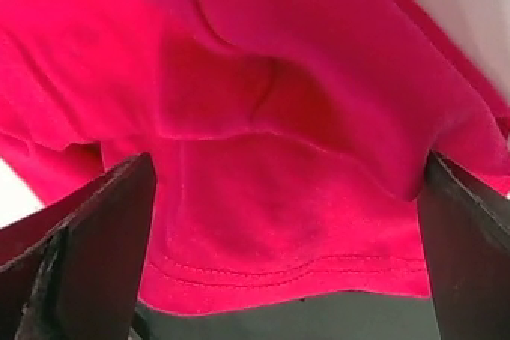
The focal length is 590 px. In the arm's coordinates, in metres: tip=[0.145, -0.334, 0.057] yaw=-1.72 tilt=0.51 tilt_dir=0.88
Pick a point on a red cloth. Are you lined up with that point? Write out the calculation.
Red cloth: pixel (145, 33)
Going straight down, the gripper lands at: (303, 138)
Error right in the image ≈ -0.057 m
Error up in the image ≈ 0.015 m
Image right, in the arm's axes = (cos(yaw), sin(yaw)) = (cos(-1.72), sin(-1.72)) = (-0.149, -0.989)
Image up, in the arm's axes = (-sin(yaw), cos(yaw)) = (0.989, -0.149)
Move = error right · image right + error up · image up = -0.057 · (-0.149, -0.989) + 0.015 · (0.989, -0.149) = (0.023, 0.054) m
Goal = tip + move = (0.145, -0.334) + (0.023, 0.054) = (0.168, -0.280) m
Length of the move = √(0.023² + 0.054²) = 0.059 m
Lined up (within 0.02 m)? 0.059 ≥ 0.02, so no
